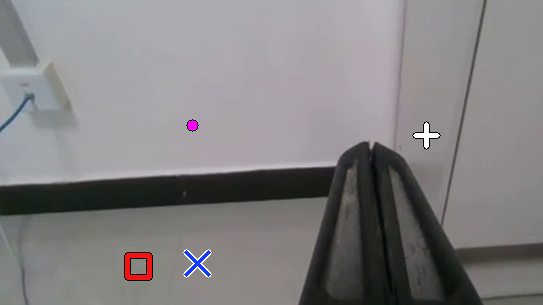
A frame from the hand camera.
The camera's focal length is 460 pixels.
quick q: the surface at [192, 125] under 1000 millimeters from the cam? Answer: yes
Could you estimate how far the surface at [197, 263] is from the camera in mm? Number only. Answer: 843
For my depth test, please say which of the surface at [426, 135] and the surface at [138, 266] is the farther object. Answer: surface at [138, 266]
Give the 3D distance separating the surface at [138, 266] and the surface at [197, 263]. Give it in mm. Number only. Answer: 105
